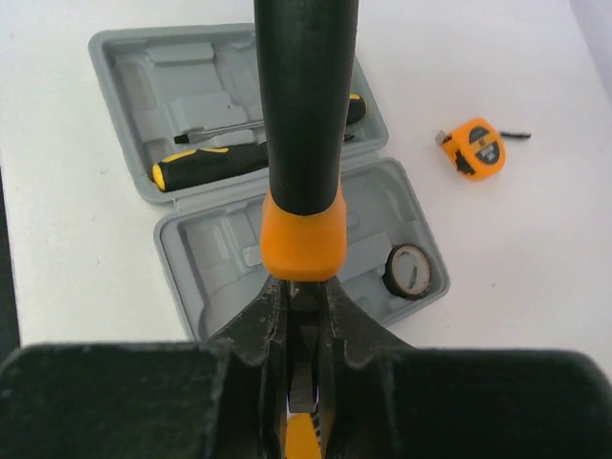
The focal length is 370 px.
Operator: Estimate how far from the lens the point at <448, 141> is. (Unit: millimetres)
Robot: 359 millimetres.
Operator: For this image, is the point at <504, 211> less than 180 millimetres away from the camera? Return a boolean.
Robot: False
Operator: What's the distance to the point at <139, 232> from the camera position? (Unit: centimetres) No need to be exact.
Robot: 24 centimetres.
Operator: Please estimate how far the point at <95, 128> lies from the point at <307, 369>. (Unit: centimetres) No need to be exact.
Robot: 22 centimetres.
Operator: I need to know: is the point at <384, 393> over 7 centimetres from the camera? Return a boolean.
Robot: False
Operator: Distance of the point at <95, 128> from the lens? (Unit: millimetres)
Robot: 243 millimetres.
